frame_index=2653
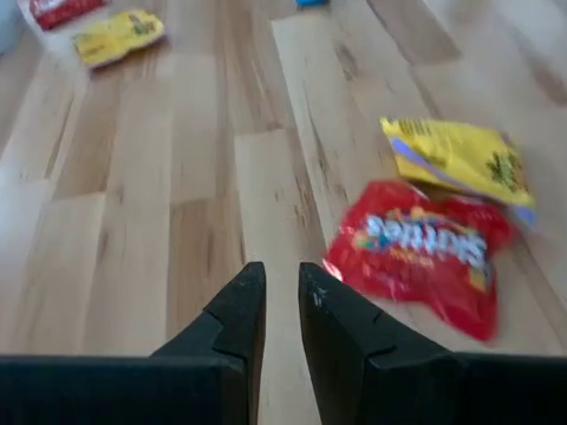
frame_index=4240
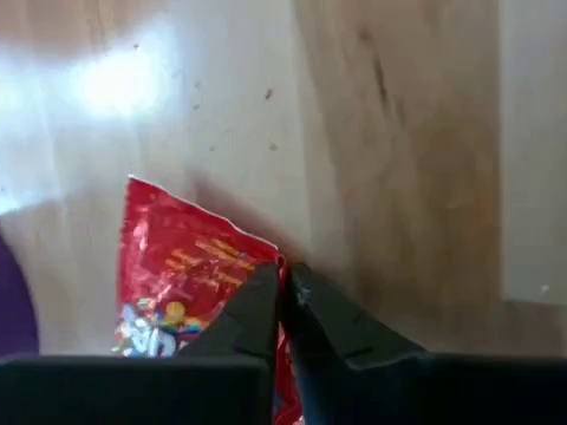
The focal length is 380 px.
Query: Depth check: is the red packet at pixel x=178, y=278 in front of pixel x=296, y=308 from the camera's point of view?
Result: No
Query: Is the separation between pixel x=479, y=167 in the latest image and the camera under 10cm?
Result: Yes
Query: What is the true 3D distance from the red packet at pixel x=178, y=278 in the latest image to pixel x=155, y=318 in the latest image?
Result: 1.7cm
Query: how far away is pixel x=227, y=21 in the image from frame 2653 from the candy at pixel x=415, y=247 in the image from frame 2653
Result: 28.1cm
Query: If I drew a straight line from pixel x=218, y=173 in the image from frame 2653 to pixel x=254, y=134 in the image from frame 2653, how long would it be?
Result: 4.0cm
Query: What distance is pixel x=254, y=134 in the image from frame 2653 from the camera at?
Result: 26.5cm
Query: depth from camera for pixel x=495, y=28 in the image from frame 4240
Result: 7.6cm
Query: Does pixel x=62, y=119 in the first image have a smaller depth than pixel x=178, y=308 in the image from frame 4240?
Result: No
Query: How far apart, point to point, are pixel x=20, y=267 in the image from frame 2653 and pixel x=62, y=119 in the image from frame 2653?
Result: 13.4cm
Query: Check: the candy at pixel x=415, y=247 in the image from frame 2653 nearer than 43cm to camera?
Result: Yes
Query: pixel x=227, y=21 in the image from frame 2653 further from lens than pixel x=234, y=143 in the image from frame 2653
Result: Yes
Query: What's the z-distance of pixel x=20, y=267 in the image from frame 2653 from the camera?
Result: 21.4cm
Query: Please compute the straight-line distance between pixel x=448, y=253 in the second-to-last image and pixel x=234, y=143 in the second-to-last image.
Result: 14.9cm
